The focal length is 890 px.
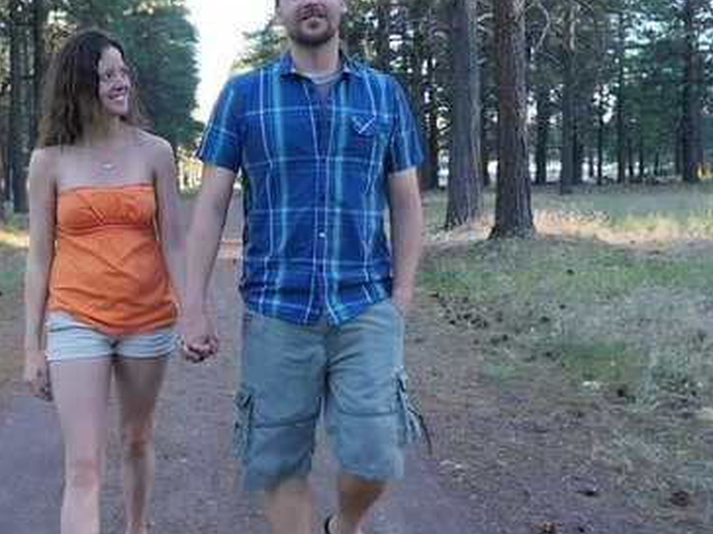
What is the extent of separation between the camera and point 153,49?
35.7 meters

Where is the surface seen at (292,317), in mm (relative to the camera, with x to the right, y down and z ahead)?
(-215, 171, 2975)

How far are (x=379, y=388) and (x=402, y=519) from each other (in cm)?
146

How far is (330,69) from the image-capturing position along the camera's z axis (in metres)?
3.05

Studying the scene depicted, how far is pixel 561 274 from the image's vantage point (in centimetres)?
1023

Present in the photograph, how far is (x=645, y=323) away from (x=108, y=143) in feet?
18.0

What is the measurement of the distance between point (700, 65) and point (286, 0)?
1695 inches

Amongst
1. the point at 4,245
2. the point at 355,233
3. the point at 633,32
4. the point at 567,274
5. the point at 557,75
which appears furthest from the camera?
the point at 633,32

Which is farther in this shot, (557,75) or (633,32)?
(633,32)

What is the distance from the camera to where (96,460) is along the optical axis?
320cm

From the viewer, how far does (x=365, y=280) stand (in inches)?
120

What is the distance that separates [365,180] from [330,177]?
136 millimetres

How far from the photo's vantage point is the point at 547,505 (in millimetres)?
4394

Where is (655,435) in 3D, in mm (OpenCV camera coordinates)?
(1722, 975, 5339)

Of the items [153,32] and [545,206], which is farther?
[153,32]

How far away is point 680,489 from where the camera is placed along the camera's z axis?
454 cm

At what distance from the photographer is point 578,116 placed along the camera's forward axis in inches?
1621

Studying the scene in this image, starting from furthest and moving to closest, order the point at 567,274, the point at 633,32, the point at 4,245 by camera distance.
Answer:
the point at 633,32 > the point at 4,245 > the point at 567,274

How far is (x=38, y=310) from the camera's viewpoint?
3291 millimetres

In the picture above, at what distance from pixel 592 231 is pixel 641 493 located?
9322 millimetres

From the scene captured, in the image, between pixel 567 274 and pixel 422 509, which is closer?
pixel 422 509

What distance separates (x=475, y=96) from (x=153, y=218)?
13.2 m

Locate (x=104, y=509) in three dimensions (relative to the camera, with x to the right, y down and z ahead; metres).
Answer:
(-1.24, 1.20, 4.31)
